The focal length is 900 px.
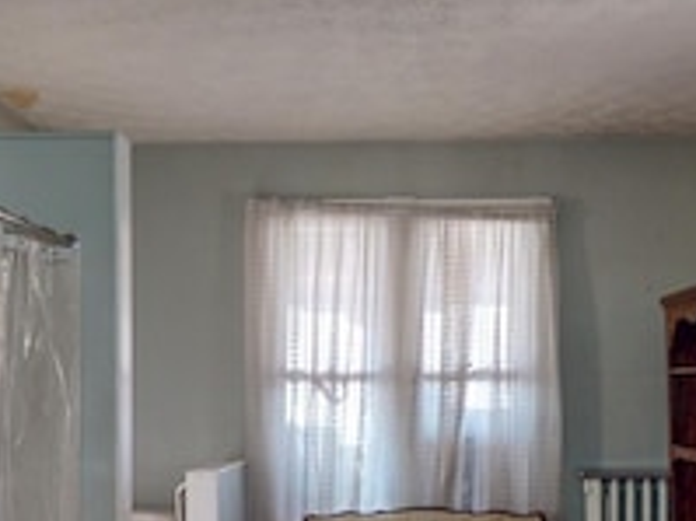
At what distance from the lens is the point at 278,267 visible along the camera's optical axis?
429 cm

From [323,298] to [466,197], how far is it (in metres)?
0.84

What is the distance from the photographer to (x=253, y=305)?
14.0ft

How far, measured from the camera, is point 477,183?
440cm

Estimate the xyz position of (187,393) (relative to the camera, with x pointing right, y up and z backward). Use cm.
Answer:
(-78, -67, -438)

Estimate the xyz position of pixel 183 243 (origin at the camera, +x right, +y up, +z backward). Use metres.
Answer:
(-0.79, 0.06, -4.48)

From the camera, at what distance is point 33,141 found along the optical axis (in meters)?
2.77

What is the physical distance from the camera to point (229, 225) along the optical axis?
4467 mm

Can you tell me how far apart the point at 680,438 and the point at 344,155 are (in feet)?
6.72

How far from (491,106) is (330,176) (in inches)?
35.8

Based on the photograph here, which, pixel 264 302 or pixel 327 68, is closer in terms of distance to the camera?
pixel 327 68

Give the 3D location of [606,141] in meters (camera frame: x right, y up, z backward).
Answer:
(1.25, 0.54, -4.39)

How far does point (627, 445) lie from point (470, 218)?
1.33m

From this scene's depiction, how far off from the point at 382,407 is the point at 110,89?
70.5 inches

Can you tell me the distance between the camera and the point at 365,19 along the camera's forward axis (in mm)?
3041

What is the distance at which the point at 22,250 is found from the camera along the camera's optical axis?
2.31 meters

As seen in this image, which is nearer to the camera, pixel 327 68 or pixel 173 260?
pixel 327 68

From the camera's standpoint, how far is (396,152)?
4439 millimetres

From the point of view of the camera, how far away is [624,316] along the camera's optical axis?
429 cm

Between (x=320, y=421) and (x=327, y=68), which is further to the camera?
(x=320, y=421)

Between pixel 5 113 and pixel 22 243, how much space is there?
1849 millimetres
